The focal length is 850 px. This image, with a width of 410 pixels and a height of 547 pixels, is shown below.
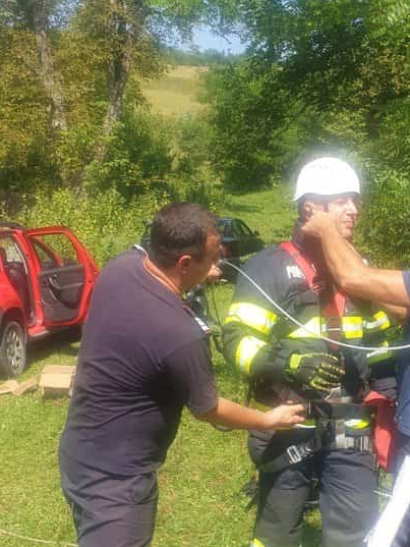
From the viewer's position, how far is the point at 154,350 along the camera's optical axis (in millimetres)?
3000

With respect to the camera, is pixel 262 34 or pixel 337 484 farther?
pixel 262 34

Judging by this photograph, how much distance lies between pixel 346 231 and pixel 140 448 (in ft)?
3.95

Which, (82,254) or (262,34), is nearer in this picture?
(262,34)

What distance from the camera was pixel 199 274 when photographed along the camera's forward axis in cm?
317

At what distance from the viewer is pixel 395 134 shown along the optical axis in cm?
725

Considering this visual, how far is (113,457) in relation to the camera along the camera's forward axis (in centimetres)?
312

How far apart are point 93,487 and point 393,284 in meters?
1.34

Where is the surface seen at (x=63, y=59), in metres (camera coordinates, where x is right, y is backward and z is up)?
(-3.58, -23.37, 5.40)

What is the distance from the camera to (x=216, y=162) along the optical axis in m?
33.3

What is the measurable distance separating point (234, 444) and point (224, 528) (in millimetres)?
1895

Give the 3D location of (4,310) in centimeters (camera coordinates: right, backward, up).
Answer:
(-216, -948, -42)

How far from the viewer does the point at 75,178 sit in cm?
2308

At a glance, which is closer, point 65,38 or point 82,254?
point 82,254

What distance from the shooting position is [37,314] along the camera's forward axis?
1042cm

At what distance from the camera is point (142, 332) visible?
3.00m

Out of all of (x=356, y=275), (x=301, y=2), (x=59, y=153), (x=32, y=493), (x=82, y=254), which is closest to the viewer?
(x=356, y=275)

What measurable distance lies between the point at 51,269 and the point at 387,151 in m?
5.07

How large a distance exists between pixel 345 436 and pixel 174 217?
120 centimetres

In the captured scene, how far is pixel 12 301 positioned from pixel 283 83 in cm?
376

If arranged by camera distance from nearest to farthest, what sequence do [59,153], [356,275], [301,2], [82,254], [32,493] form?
[356,275] → [32,493] → [301,2] → [82,254] → [59,153]

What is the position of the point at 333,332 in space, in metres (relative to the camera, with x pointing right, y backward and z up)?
(0.55, -3.59, -0.25)

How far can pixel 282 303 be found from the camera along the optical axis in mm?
3511
